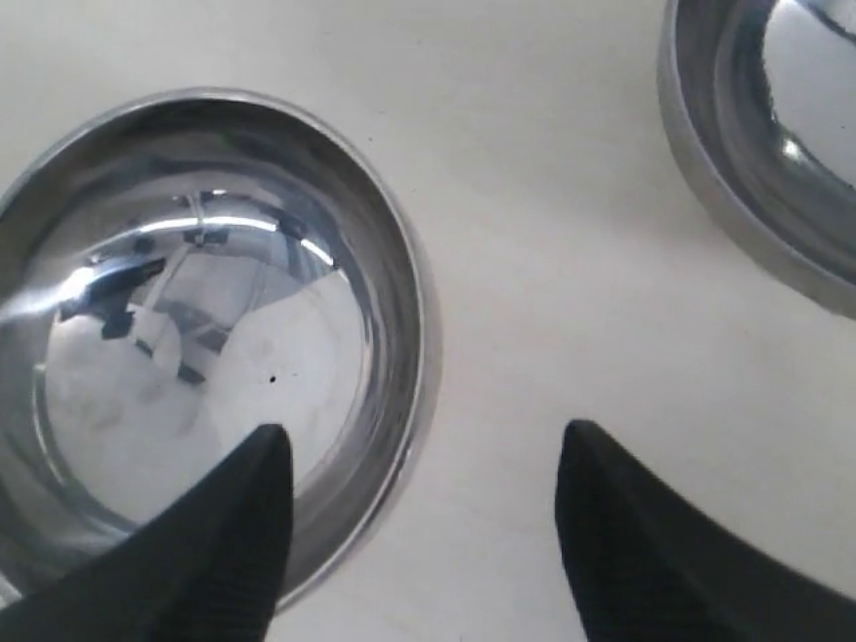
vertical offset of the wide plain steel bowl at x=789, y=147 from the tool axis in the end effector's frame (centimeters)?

The TCP, moving up or down in the gripper's own frame to center on the wide plain steel bowl at x=789, y=147, needs to go 4.2 cm up.

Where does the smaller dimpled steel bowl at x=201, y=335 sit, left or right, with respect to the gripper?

For the smaller dimpled steel bowl at x=201, y=335, it's left.

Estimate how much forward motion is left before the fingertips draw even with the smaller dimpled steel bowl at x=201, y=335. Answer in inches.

About 4.4 in along the axis.

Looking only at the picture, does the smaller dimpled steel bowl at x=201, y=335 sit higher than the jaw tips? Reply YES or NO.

YES.

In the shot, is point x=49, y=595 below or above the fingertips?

In the shot, point x=49, y=595 is below the fingertips.

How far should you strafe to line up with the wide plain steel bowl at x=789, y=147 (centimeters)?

Roughly 11.4 cm to the right for the wide plain steel bowl at x=789, y=147.

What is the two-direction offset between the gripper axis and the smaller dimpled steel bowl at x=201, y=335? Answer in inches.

Aligning the claw with the smaller dimpled steel bowl at x=201, y=335 in the gripper's frame takes 3.0 in to the left and 0.9 in down.

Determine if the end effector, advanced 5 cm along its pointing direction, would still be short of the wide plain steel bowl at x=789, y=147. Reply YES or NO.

YES.

